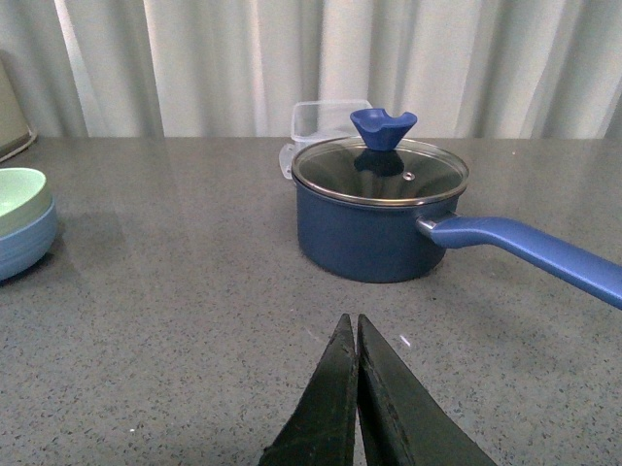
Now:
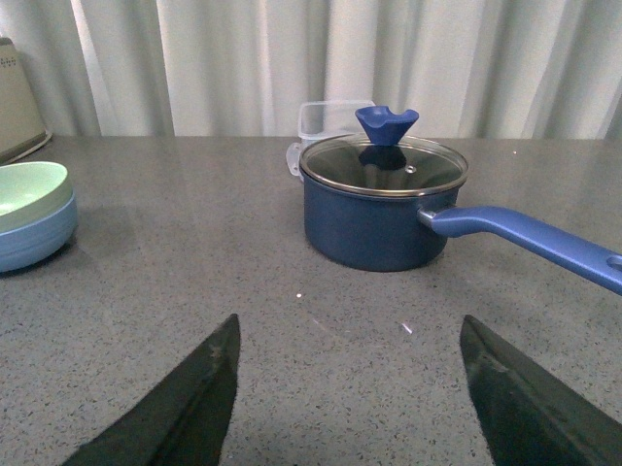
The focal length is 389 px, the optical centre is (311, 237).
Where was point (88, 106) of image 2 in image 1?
[75, 106]
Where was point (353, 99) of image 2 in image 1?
[348, 98]
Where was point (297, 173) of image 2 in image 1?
[290, 177]
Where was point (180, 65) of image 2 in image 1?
[169, 64]
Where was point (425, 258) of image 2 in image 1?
[424, 269]
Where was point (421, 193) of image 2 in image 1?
[420, 202]
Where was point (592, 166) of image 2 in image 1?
[593, 167]
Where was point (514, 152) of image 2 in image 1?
[513, 153]
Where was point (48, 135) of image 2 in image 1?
[32, 136]
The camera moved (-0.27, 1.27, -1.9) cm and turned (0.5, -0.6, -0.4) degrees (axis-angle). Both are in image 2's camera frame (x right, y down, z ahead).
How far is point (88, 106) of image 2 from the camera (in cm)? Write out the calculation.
Match in image 1: (75, 106)
Lens distortion: small
Corrected for the turn = (75, 106) rotated by (-0.5, 0.6, 0.4) degrees = (82, 109)
Parallax in x = 82 - 88 = -6 px, too small to triangulate
Estimated depth ≈ 77.6 cm
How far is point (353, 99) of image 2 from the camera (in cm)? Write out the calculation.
Match in image 1: (348, 98)
Lens distortion: small
Corrected for the turn = (348, 98) rotated by (-0.5, 0.6, 0.4) degrees = (353, 102)
Parallax in y = 102 - 99 = 3 px, too small to triangulate
Estimated depth ≈ 74.0 cm
